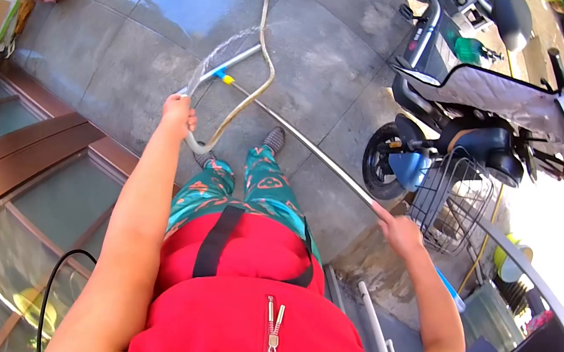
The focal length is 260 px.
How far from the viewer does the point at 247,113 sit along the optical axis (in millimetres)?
1195

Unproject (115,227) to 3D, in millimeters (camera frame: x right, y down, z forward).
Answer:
(-214, 66, 287)

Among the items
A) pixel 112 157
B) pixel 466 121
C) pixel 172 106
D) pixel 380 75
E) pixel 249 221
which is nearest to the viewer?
pixel 249 221

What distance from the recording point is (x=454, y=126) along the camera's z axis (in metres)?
0.779

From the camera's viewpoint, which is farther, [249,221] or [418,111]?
[418,111]

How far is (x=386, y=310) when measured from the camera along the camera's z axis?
184.6 centimetres

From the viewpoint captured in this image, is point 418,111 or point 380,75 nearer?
point 418,111

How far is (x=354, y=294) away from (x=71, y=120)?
202.8 cm

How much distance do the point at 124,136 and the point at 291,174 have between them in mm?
907

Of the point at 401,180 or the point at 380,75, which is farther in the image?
the point at 380,75

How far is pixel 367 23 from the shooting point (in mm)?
1139

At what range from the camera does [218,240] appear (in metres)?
0.348

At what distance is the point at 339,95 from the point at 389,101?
30.6cm

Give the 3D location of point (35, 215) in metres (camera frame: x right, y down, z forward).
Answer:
(-1.407, 0.204, 1.004)

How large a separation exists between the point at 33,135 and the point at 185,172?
826mm

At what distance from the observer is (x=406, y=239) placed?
51.6cm

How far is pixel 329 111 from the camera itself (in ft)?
4.211

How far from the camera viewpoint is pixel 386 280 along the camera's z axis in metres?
1.789

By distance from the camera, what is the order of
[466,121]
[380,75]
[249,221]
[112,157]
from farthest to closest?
[380,75], [112,157], [466,121], [249,221]

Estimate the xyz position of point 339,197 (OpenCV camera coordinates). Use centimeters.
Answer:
(33.3, 11.8, 149.9)

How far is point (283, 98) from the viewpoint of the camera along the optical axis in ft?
4.025

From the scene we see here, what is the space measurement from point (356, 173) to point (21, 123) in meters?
1.769

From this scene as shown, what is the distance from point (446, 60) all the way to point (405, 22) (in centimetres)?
42.0
